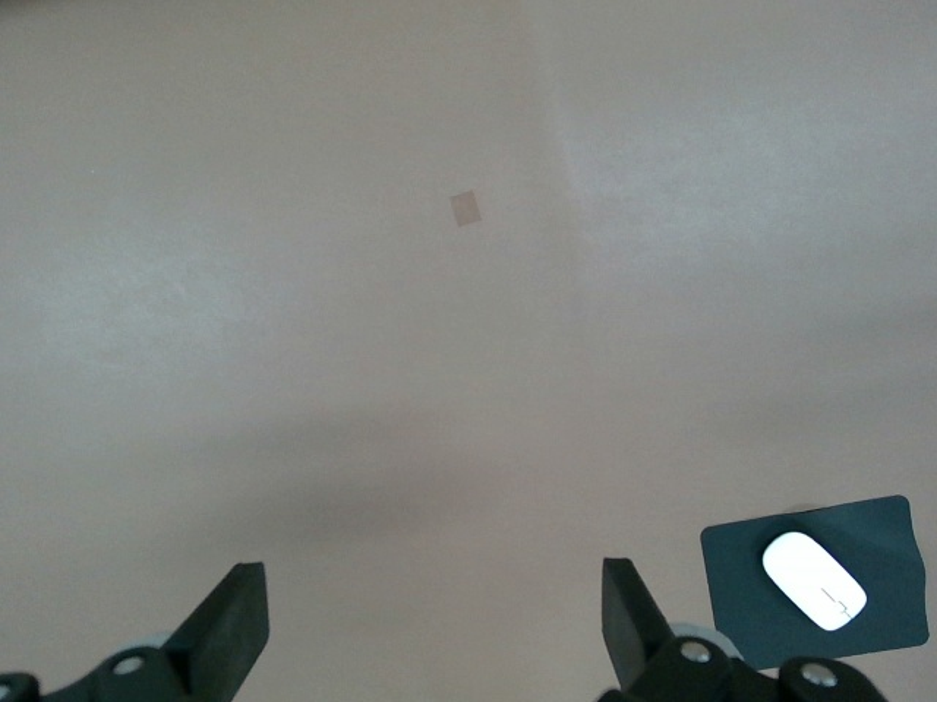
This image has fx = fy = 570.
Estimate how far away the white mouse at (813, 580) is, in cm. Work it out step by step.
Actual size ~ 11.0 cm
Edges: (773, 540), (852, 619)
Size in pixels = sqrt((852 - 773)**2 + (619 - 540)**2) = 112 px
Distance = focal length * actual size / size in pixels = 570 * 11.0 / 112 = 56.0 cm
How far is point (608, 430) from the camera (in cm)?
55.9
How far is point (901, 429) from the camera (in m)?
0.545
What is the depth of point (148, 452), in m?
0.583
